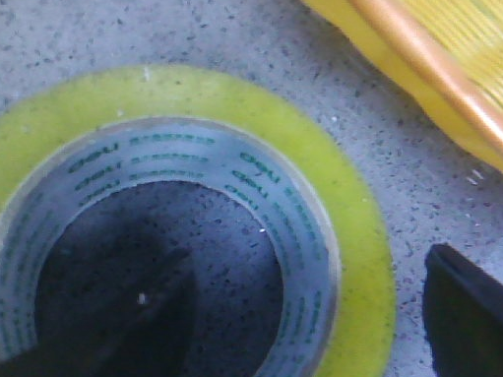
Q1. How far above or below the gripper's pointing line is the tape seen at (107, 132) in the wrist camera image?
A1. 3.6 cm up.

Q2. So how far away from us is the tape seen at (107, 132) in this picture?
A2. Approx. 12.5 cm.

Q3. Relative to the hand, does the tape seen at (107, 132) fall on the left or right?
A3. Left.

